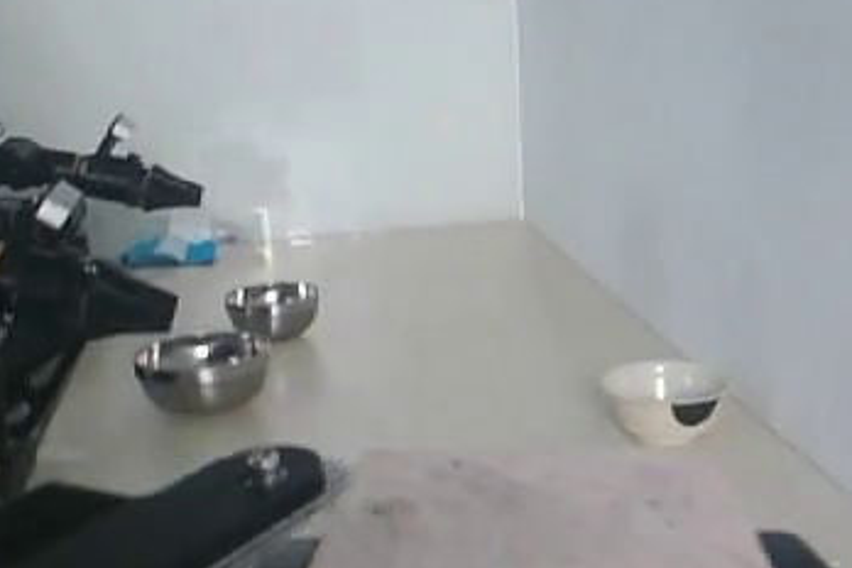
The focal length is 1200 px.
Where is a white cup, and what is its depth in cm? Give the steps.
Position in the image: (667, 397)
Endpoints: (610, 403), (721, 403)
Apparent size = 721 - 610 = 111 px
Physical size ~ 10.6 cm
Distance = focal length * physical size / apparent size = 1200 * 10.6 / 111 = 114.6 cm
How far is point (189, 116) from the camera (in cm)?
204.4
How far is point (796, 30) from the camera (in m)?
1.060
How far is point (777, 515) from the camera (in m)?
0.991
